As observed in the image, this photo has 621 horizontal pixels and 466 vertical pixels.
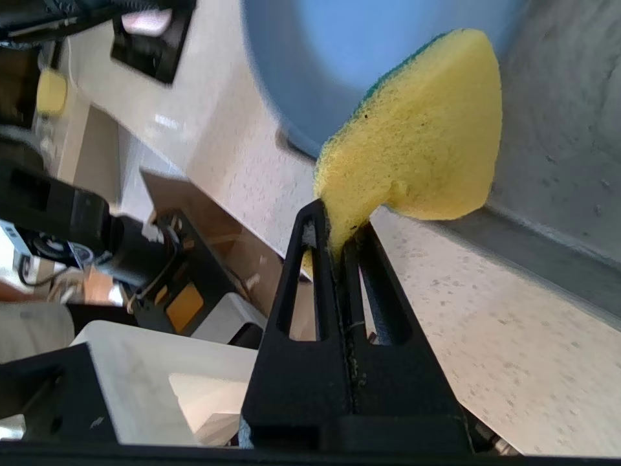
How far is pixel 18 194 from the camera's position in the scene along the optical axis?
43.7 centimetres

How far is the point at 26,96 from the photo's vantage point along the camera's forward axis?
107.5 cm

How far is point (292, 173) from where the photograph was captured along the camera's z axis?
436 mm

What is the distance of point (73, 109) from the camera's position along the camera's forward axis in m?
1.023

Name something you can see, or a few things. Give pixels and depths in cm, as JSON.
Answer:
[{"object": "sponge", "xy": [416, 142], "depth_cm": 12.5}]

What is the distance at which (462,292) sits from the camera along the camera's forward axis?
1.046 ft

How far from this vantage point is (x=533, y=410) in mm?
279

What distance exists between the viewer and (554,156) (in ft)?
1.538

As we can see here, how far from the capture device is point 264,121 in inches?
18.53

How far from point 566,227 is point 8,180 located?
60.5 cm

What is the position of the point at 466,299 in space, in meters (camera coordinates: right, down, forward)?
(0.117, 0.050, 0.317)

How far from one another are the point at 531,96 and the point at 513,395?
356 millimetres

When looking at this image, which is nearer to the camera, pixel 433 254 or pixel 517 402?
pixel 517 402

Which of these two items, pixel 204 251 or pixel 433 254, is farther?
pixel 204 251

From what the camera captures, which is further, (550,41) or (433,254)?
(550,41)

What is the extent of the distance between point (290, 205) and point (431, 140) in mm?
312

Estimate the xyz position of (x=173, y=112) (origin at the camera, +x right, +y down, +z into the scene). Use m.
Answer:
(-0.211, -0.185, 0.628)

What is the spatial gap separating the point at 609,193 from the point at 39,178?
24.20 inches
